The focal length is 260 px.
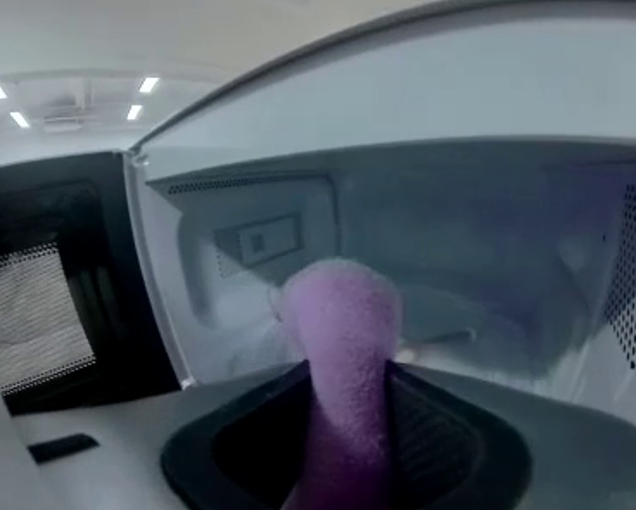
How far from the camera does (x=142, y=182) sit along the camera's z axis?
196 mm

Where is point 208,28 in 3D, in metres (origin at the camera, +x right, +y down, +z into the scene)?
(-1.487, -2.847, 2.555)

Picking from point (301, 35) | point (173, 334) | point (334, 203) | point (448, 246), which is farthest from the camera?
point (301, 35)

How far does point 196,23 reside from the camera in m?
2.43

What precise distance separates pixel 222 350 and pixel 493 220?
340mm

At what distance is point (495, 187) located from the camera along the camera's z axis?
25.8 centimetres

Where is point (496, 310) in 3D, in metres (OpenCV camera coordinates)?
(0.218, 0.072, 0.276)

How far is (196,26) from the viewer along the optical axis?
8.069ft

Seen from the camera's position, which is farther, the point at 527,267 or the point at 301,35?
the point at 301,35

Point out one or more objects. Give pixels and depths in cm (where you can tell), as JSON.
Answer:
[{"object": "plate", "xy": [470, 320]}, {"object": "purple cloth", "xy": [343, 353]}, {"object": "open microwave", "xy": [517, 215], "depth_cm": 24.9}]

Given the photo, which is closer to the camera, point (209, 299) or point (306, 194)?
point (209, 299)

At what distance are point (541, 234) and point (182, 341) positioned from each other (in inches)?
15.88

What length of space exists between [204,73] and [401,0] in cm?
303.0

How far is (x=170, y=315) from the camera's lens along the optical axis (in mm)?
235

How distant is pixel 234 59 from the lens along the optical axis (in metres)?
2.94

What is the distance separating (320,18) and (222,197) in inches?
191.25

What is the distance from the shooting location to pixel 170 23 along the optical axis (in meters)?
2.26

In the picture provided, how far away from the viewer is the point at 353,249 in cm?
41.1
